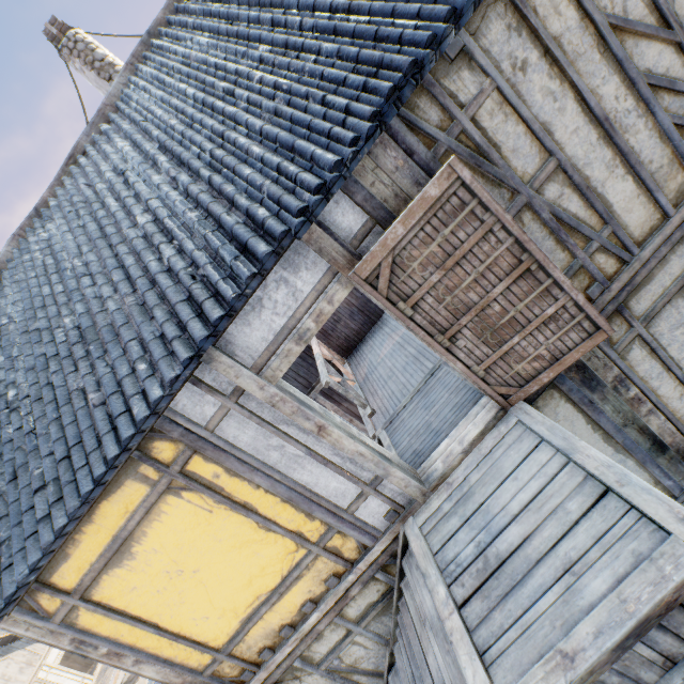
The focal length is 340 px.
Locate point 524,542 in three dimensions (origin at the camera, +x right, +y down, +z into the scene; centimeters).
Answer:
(144, 158, 270)

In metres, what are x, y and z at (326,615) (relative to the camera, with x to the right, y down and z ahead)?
(-0.18, 3.19, 4.00)

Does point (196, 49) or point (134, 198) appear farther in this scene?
point (196, 49)

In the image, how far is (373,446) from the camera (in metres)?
3.73

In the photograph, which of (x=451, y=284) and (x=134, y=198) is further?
(x=134, y=198)

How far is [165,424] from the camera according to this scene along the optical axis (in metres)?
3.15

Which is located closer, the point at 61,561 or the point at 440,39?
the point at 440,39

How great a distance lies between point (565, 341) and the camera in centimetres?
319

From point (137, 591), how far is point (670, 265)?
21.5ft

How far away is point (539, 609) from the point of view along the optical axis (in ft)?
7.73

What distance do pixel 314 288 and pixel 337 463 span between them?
1840 mm

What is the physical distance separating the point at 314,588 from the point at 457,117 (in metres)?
5.02

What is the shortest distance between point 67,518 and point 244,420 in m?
1.48

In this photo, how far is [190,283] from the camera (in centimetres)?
261

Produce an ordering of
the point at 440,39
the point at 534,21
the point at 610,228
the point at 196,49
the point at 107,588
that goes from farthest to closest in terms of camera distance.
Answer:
the point at 196,49, the point at 107,588, the point at 610,228, the point at 534,21, the point at 440,39

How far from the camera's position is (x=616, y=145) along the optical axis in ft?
10.2

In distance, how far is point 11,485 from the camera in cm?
315

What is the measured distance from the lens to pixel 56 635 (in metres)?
3.62

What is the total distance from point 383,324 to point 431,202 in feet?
18.7

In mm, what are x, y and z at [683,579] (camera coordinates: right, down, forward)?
(1906, 1327, 1909)

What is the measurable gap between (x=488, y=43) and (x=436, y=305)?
2.12 m

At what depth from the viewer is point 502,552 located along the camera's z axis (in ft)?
9.12

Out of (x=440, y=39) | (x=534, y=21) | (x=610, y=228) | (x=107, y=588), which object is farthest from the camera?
(x=107, y=588)
